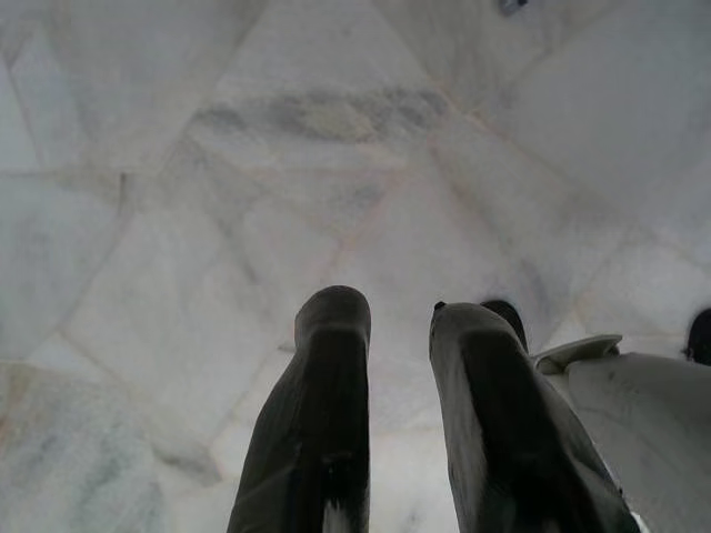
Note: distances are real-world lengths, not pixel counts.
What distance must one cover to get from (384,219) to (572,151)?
0.28m

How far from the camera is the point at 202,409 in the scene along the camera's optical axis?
0.70 m

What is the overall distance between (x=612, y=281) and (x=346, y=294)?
0.63 m

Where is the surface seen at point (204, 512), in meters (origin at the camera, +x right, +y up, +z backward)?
(-0.240, -0.386, -0.695)

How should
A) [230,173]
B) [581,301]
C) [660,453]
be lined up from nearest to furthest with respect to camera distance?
1. [660,453]
2. [581,301]
3. [230,173]

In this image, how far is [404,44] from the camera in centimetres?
65.4

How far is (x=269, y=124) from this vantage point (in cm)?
68.3

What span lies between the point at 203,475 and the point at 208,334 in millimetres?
221

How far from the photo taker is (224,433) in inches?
27.25

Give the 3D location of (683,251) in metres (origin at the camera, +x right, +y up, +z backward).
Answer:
(0.445, 0.020, -0.608)

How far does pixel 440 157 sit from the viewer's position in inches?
25.40

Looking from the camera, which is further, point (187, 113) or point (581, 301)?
point (187, 113)

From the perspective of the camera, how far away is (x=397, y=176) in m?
0.65

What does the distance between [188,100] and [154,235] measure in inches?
8.71

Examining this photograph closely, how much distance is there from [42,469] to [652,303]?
977 mm

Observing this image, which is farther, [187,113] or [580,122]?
[187,113]

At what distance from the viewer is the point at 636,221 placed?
2.016 ft

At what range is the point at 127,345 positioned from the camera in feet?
2.36

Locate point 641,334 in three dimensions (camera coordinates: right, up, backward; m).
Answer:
(0.390, -0.095, -0.613)

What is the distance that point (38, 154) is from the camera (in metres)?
0.76

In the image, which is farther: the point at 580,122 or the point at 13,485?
the point at 13,485

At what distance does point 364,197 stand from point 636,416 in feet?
1.59

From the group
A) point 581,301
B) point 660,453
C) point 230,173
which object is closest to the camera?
point 660,453
